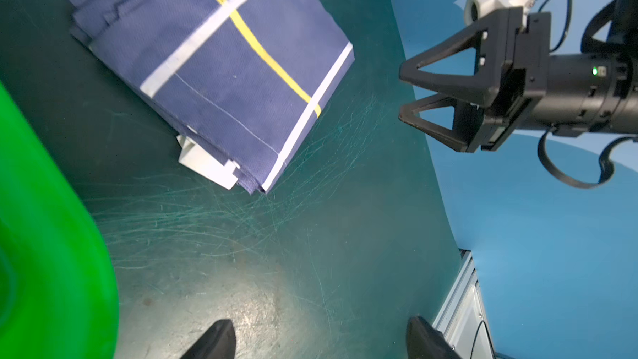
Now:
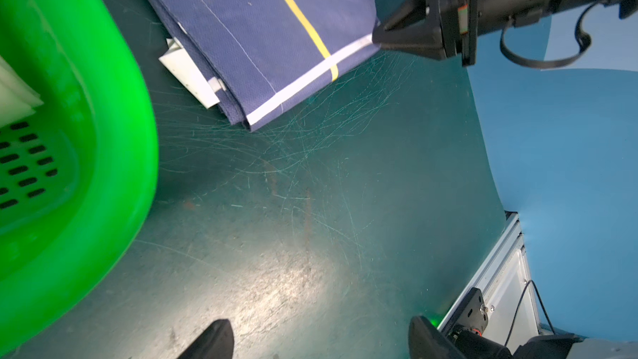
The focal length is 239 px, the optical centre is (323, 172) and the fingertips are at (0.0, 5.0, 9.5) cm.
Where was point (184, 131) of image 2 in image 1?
[146, 222]
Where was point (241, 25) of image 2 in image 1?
[234, 101]
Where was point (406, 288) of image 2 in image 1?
[375, 344]
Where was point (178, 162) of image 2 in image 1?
[137, 257]
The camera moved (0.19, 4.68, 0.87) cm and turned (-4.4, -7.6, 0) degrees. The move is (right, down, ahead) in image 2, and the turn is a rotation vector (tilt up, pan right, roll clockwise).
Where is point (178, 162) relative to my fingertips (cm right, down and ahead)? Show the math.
Same point in image 1: (137, 257)
Lens distortion: small, but non-square pixels can throw off triangulation
Depth ≈ 16.9 cm
Right of the camera = (x - centre x) × depth / focal length = (178 - 323) × 16.9 / 239 = -10.3 cm
Down from the camera = (y - centre y) × depth / focal length = (162 - 172) × 16.9 / 239 = -0.7 cm
From the fingertips = (right, down, depth) - fingertips = (-10.3, -0.7, 16.9) - (0.0, 5.0, 9.5) = (-10.3, -5.7, 7.4) cm
Between the fingers? no
